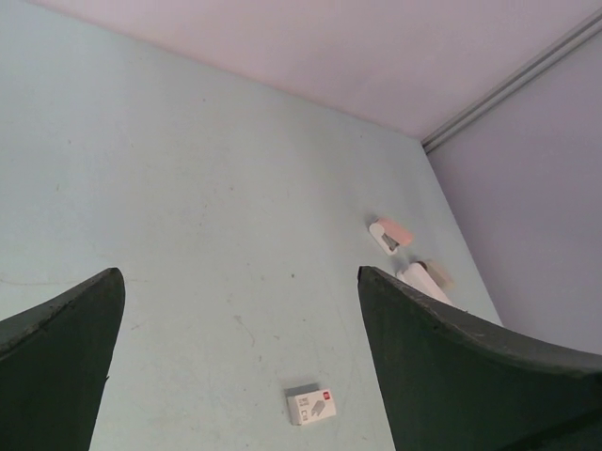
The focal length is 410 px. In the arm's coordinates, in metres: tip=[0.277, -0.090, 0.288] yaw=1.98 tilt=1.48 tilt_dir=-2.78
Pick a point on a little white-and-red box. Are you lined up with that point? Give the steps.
Little white-and-red box: pixel (313, 408)
Where the gripper would land if lowered vertically: (81, 402)
Error right in the image ~ 0.247 m
Error up in the image ~ 0.014 m
Image right, in the arm's axes = (cos(yaw), sin(yaw)) = (cos(1.98), sin(1.98)) = (-0.398, 0.917)
Image up, in the arm's axes = (-sin(yaw), cos(yaw)) = (-0.917, -0.398)
Move = error right * image right + error up * image up = 0.247 * (-0.398, 0.917) + 0.014 * (-0.917, -0.398) = (-0.111, 0.221) m
New position = tip + move = (0.277, -0.090) + (-0.111, 0.221) = (0.166, 0.131) m
Distance to move = sqrt((-0.111)**2 + 0.221**2) = 0.247 m
Lined up (within 0.02 m)? 0.247 >= 0.02, so no
